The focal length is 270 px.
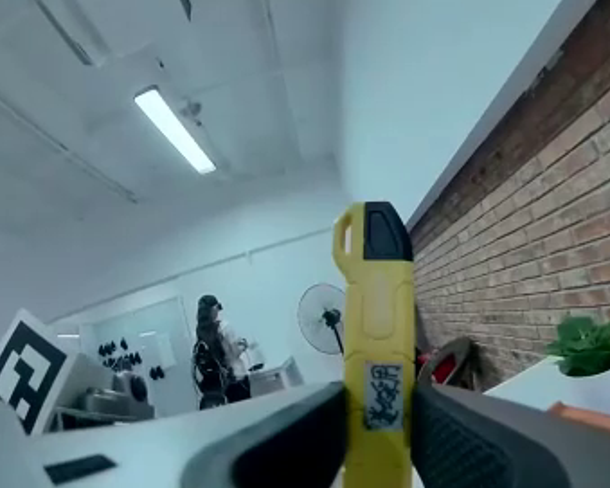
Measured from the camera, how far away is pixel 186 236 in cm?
371.4

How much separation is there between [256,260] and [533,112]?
326.1 cm

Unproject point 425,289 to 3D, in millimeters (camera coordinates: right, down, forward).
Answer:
(908, 349, 1907)

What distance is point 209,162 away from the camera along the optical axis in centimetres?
287.6

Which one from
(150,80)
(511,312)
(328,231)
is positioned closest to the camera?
(511,312)

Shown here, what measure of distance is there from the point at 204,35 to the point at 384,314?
8.515ft

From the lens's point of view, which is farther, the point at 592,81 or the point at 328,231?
the point at 328,231

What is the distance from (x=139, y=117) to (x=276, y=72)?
1.48 m

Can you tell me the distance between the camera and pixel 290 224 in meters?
3.55

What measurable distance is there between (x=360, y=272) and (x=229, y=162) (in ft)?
12.20

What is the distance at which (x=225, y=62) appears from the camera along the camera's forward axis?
216.9 cm

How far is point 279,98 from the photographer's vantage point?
267.8cm

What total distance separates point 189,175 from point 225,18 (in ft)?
7.65

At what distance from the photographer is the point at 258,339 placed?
3.26 metres

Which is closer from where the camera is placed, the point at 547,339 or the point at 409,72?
the point at 547,339

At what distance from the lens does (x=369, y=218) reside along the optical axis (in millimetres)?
113

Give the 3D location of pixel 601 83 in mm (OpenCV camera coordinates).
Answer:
(598, -363, 306)

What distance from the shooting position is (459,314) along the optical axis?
1383mm

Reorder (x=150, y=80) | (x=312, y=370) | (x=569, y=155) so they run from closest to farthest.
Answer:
(x=569, y=155) → (x=150, y=80) → (x=312, y=370)

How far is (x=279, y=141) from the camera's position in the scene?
3343mm

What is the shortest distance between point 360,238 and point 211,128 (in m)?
3.25

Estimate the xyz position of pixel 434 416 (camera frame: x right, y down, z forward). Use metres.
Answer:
(0.043, 0.062, 0.078)

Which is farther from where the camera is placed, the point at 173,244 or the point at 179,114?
the point at 173,244
